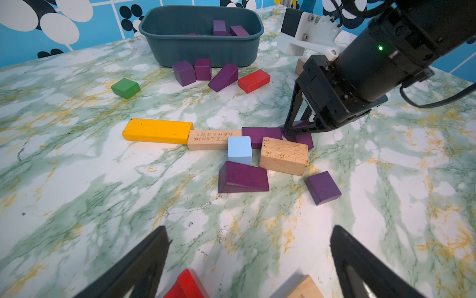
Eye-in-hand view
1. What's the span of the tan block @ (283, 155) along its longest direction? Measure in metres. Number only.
0.059
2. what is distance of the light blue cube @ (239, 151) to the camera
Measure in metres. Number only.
0.208
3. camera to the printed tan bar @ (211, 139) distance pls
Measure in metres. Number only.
0.234
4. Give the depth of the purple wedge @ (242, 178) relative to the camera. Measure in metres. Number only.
0.199
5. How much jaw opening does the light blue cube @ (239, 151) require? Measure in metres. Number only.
0.030
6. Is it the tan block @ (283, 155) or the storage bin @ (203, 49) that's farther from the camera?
storage bin
